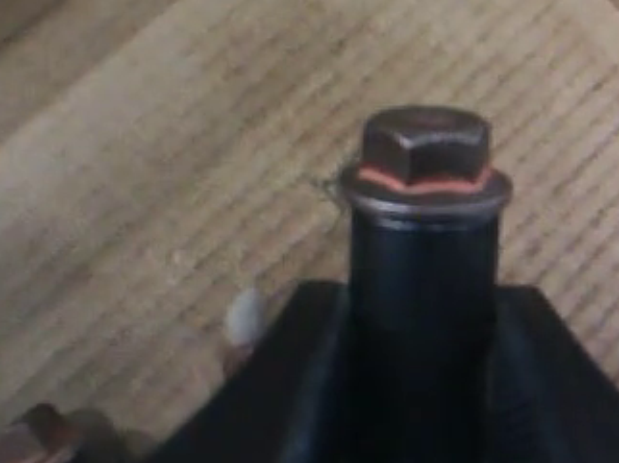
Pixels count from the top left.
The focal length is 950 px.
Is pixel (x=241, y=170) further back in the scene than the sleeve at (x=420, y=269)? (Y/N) Y
